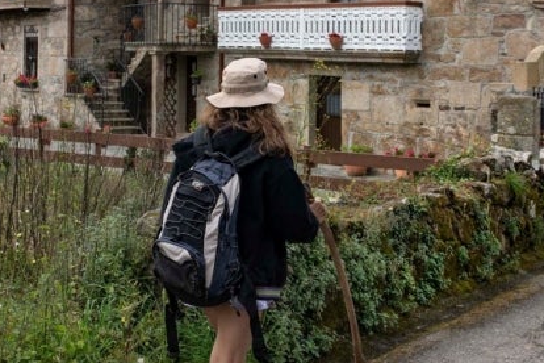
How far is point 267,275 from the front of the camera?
12.4 ft

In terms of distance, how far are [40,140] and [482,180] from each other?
12.8ft

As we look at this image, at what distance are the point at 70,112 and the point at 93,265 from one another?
820 inches

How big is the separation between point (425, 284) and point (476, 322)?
50cm

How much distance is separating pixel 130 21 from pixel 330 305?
2157cm

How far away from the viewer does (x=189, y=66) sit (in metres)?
25.3

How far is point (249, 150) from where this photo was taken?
147 inches

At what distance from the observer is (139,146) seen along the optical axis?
8946 millimetres

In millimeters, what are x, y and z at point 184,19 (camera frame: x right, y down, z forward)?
(-2186, -4057, 23917)

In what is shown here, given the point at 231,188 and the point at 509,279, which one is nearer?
the point at 231,188

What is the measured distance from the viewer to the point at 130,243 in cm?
522

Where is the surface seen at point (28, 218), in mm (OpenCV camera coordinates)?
(-1611, 248, 6288)

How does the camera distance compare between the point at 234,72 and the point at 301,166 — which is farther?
the point at 301,166

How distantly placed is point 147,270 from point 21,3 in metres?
22.5

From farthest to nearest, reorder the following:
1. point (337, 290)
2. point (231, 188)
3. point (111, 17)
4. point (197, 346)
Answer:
point (111, 17) → point (337, 290) → point (197, 346) → point (231, 188)

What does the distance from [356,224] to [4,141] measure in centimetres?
526

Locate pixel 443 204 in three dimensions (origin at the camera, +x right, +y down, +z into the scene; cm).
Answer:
(135, 18, 754)

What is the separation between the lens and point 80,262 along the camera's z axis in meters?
5.25

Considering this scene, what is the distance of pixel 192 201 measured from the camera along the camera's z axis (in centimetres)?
359

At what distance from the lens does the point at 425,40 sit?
1902 cm

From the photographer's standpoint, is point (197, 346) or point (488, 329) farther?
point (488, 329)

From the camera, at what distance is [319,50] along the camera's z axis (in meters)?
20.2

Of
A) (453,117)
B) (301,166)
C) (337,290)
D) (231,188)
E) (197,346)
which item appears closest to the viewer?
(231,188)
